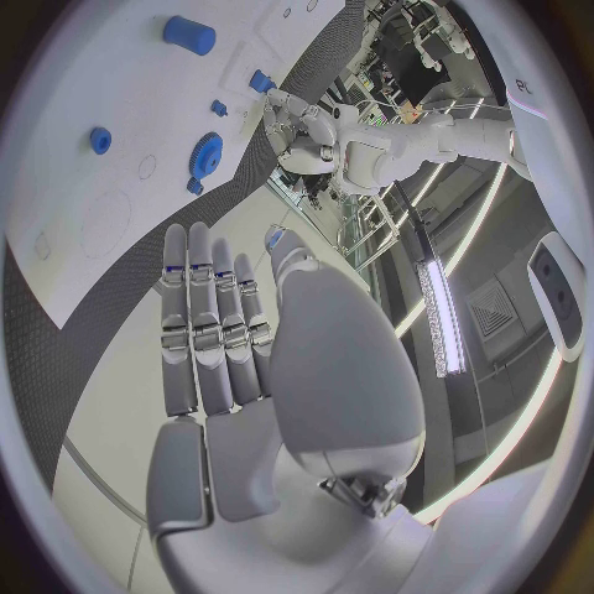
- How far from the camera would you say the spot at pixel x=413, y=338 is? Round it.
- 219 centimetres
- Of the spot at pixel x=170, y=182 and the spot at pixel x=441, y=334, which one is farther from the camera?
- the spot at pixel x=441, y=334
- What's the camera's distance to the spot at pixel x=271, y=161? Round it.
- 58 centimetres
- closest to cam between the spot at pixel x=212, y=128 and the spot at pixel x=229, y=194?
- the spot at pixel x=212, y=128
